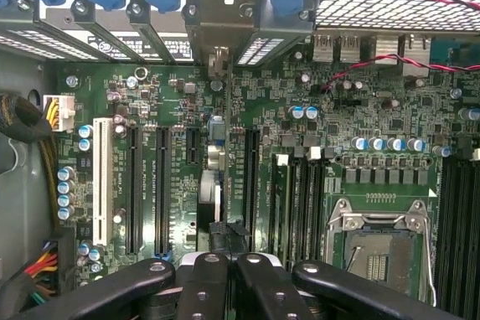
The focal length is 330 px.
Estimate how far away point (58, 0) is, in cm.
11.4
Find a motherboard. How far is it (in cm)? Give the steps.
Pixel: (326, 169)
Endpoints: (59, 163), (440, 182)
Apparent size = sqrt((440 - 59)^2 + (182 - 163)^2) = 381 px
Physical size ≈ 27.3 cm
Distance = focal length * physical size / apparent size = 330 * 27.3 / 381 = 23.6 cm
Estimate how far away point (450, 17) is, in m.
0.165
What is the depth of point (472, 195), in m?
0.236
